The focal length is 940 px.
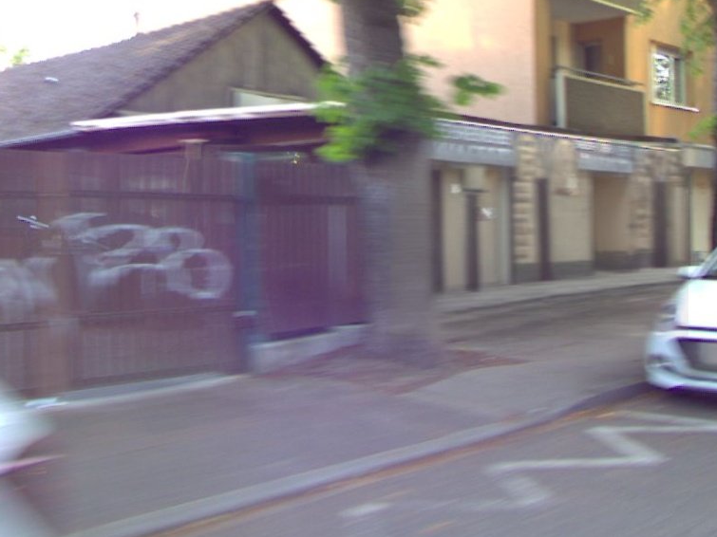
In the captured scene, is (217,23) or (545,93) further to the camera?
(545,93)

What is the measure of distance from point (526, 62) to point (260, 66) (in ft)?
17.2

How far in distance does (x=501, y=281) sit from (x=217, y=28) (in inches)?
276

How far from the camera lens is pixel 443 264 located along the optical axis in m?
9.38

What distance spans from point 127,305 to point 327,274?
257 cm

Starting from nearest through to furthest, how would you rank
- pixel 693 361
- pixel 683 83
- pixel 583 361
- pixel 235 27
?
pixel 693 361
pixel 583 361
pixel 235 27
pixel 683 83

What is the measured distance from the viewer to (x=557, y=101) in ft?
62.6

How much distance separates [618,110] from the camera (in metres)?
20.4

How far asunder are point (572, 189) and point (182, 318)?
275 inches

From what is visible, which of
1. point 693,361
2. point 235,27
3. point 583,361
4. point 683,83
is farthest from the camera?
point 683,83

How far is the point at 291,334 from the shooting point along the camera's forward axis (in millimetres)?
9458

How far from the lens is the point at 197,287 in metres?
8.37

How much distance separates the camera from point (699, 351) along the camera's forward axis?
26.6 ft

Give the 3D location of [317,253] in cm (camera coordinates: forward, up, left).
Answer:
(961, 14, 43)

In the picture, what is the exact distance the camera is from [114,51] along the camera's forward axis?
60.7 ft

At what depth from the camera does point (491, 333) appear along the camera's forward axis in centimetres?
1187

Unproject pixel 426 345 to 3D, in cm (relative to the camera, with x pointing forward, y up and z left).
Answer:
(923, -69, -61)

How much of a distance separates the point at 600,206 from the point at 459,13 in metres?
6.90

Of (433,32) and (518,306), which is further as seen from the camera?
(433,32)

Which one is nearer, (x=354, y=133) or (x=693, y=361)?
(x=693, y=361)

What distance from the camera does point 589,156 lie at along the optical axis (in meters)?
13.9

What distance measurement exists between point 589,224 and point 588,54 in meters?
9.85

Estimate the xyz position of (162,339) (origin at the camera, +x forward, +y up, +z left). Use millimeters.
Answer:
(8075, -601, 1689)
